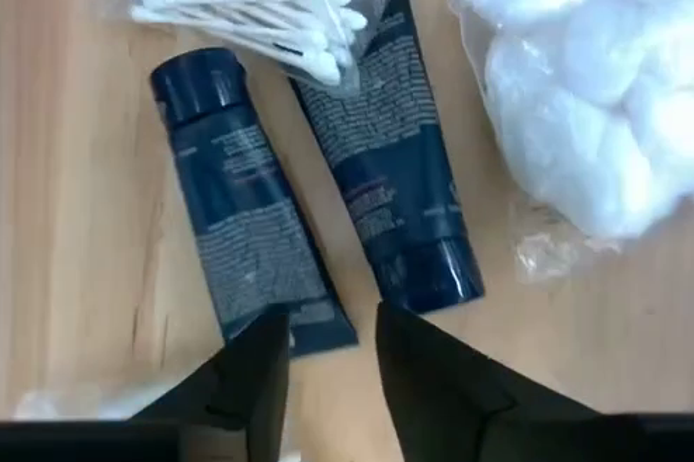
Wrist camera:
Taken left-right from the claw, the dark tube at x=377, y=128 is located 12 mm to the right.
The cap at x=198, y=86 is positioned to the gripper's left.
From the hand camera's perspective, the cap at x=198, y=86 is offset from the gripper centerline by 54 mm up.
